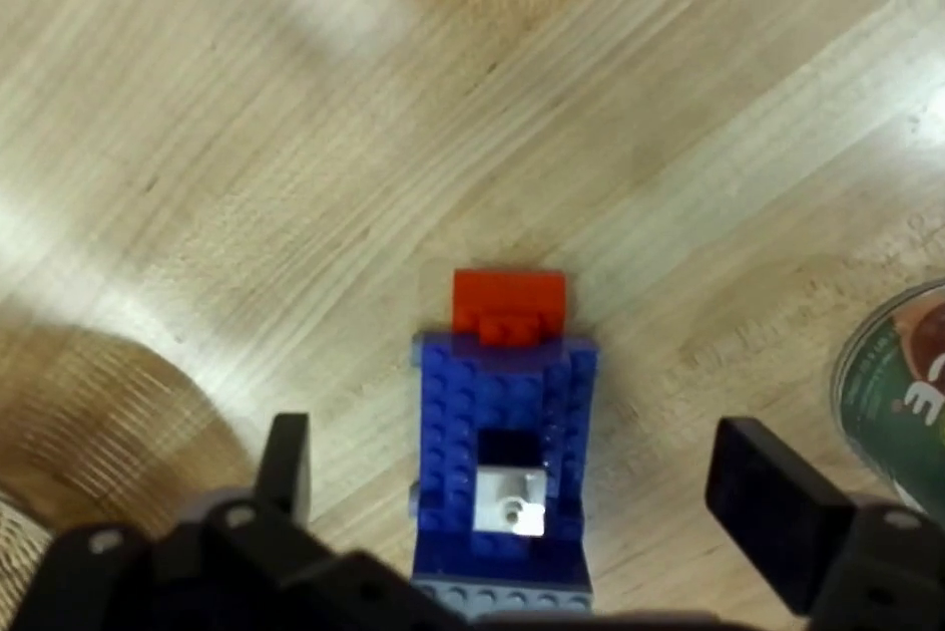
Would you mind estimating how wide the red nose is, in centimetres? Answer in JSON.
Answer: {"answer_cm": 3.2}
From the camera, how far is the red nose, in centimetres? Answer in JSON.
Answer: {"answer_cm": 21.0}
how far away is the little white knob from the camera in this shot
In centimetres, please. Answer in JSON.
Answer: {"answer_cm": 17.3}
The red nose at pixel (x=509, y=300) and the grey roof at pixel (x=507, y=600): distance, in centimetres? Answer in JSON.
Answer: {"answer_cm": 8.2}
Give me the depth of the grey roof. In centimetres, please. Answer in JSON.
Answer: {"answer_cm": 19.3}
